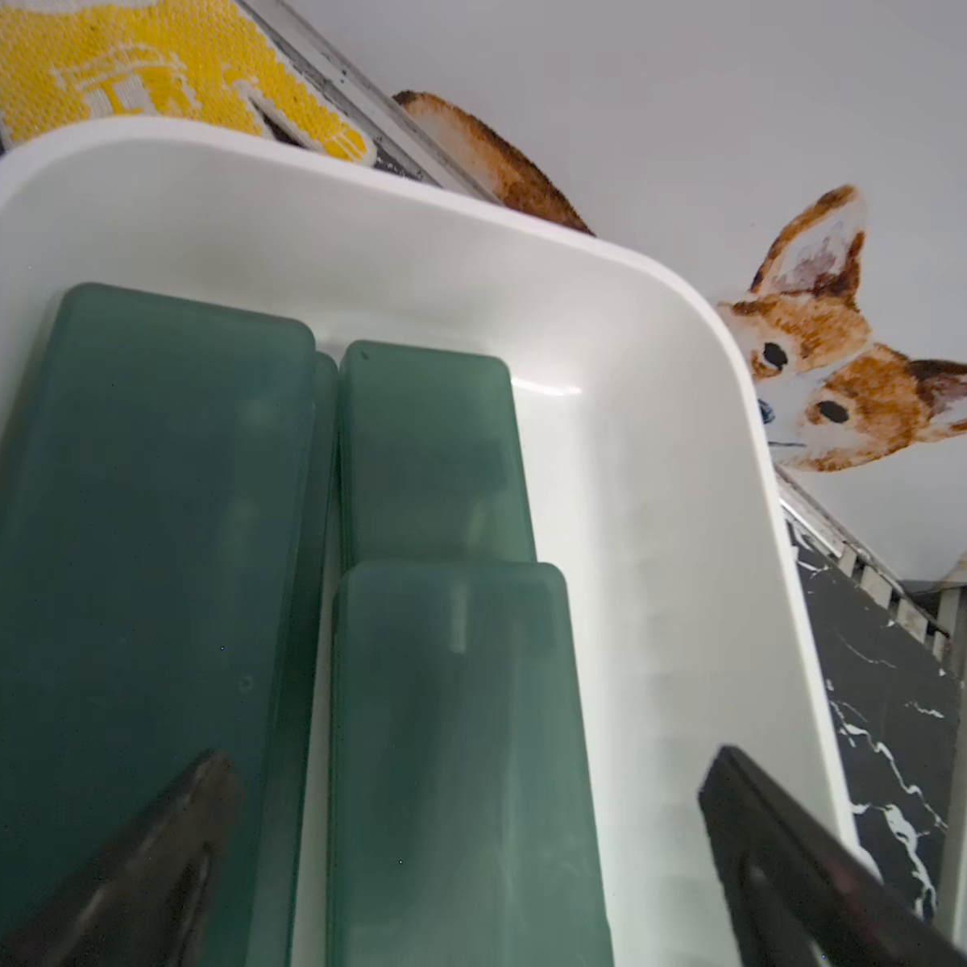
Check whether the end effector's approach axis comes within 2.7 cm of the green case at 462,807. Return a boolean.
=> False
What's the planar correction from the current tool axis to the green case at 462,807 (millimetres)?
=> 3 mm left, 42 mm down.
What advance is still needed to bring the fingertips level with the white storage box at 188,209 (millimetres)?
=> 111 mm.
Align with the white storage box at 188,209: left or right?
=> Left.
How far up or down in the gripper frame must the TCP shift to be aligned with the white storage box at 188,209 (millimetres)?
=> 80 mm up.
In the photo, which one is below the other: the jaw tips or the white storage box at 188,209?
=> The jaw tips.
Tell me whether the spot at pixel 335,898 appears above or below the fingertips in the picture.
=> Below.
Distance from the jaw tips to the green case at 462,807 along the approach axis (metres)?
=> 0.022 m.
